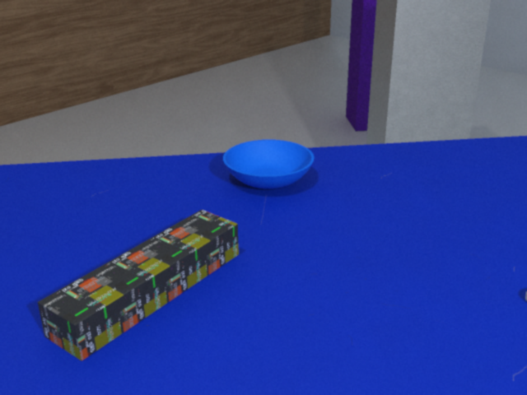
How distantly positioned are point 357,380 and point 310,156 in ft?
1.107

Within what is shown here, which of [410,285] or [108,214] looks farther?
[108,214]

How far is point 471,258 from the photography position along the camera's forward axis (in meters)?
0.604

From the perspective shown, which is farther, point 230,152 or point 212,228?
point 230,152

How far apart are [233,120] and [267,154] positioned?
2.484m

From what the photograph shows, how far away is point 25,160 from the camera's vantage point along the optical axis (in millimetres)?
2822

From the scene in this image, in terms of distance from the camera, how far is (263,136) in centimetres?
305.6

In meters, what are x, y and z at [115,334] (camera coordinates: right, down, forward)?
(-0.117, 0.109, 0.505)

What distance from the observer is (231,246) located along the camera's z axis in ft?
1.967

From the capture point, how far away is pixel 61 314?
18.77 inches

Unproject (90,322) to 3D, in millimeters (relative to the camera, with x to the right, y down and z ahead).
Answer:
(-130, 94, 479)

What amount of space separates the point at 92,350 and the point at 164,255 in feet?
0.332

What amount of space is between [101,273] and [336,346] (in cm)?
20.0

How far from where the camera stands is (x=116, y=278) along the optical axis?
0.518 m

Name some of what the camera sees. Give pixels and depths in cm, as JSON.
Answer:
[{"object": "box", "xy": [137, 283], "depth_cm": 51.2}]

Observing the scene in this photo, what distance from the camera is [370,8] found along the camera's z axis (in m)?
2.827

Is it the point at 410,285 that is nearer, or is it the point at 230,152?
the point at 410,285

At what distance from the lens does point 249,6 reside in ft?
13.630
